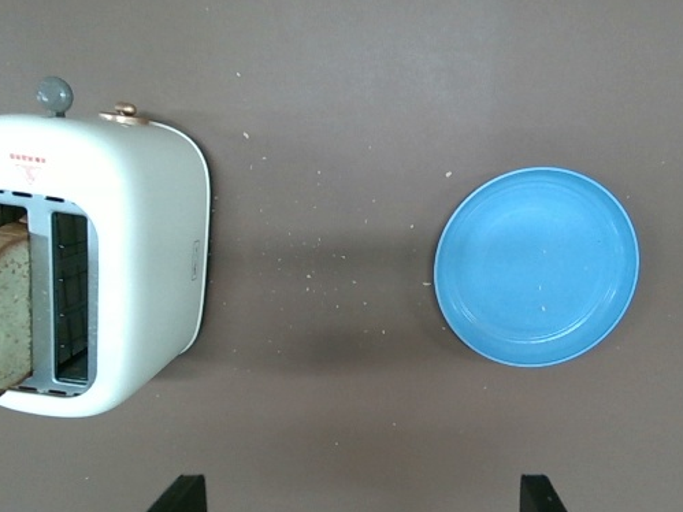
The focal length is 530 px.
Would a small pan to the left move the white toaster closer to the edge of the picture?

no

Suppose a sheet of paper hides the photo's left half. Would most of the white toaster be hidden?

yes

